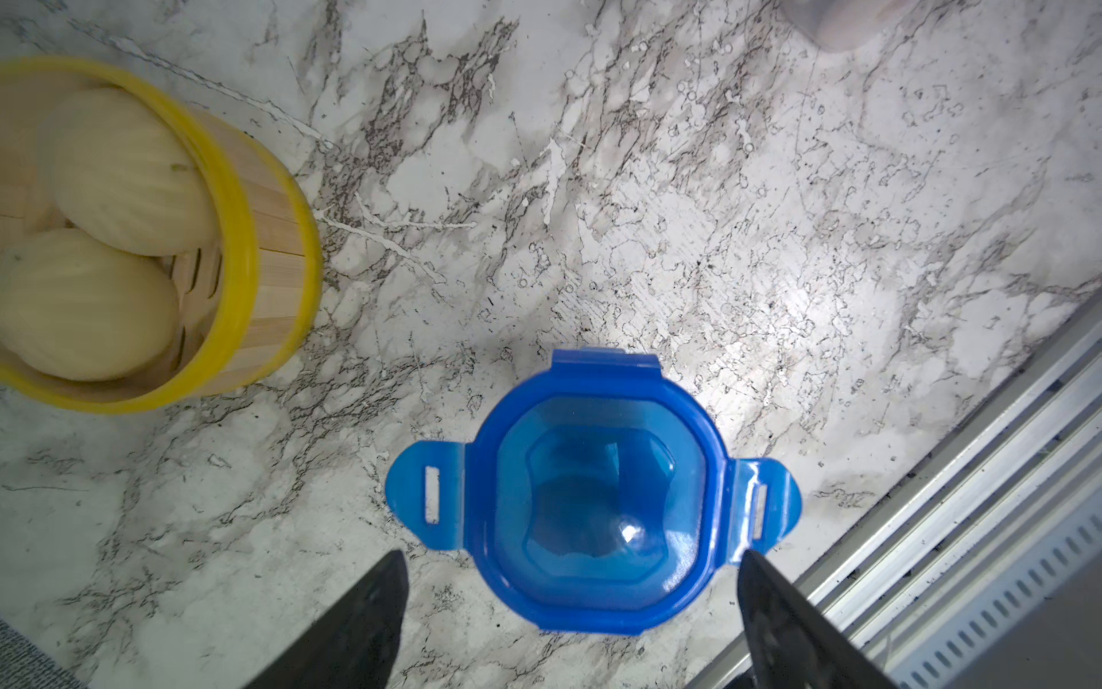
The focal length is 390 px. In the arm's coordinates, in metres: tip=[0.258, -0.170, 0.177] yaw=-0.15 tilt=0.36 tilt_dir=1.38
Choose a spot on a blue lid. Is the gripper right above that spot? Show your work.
Blue lid: at (598, 503)
Spot straight below the gripper: (562, 524)
Offset right in the picture ≈ 0.010 m
Offset up in the picture ≈ 0.007 m
Picture right, in the arm's axes = (cos(yaw), sin(yaw)) = (cos(-0.15), sin(-0.15)) = (0.989, -0.149)
Picture up, in the arm's axes = (-sin(yaw), cos(yaw)) = (0.149, 0.989)
Move = offset right × picture right + offset up × picture up = 0.010 × (0.989, -0.149) + 0.007 × (0.149, 0.989) = (0.011, 0.005) m
New position = tip + move = (0.258, -0.170) + (0.011, 0.005) = (0.269, -0.165) m
Distance to move = √(0.011² + 0.005²) = 0.012 m
Lined up (within 0.02 m)? 0.012 < 0.02, so yes
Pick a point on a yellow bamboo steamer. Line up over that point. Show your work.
Yellow bamboo steamer: at (247, 283)
Spot straight below the gripper: (562, 524)
Offset right in the picture ≈ -0.158 m
Offset up in the picture ≈ 0.072 m
Picture right, in the arm's axes = (cos(yaw), sin(yaw)) = (cos(-0.15), sin(-0.15)) = (0.989, -0.149)
Picture up, in the arm's axes = (-sin(yaw), cos(yaw)) = (0.149, 0.989)
Move = offset right × picture right + offset up × picture up = -0.158 × (0.989, -0.149) + 0.072 × (0.149, 0.989) = (-0.146, 0.095) m
New position = tip + move = (0.258, -0.170) + (-0.146, 0.095) = (0.112, -0.075) m
Distance to move = √((-0.146)² + 0.095²) = 0.174 m
Lined up before the move (within 0.02 m)? 0.174 ≥ 0.02, so no
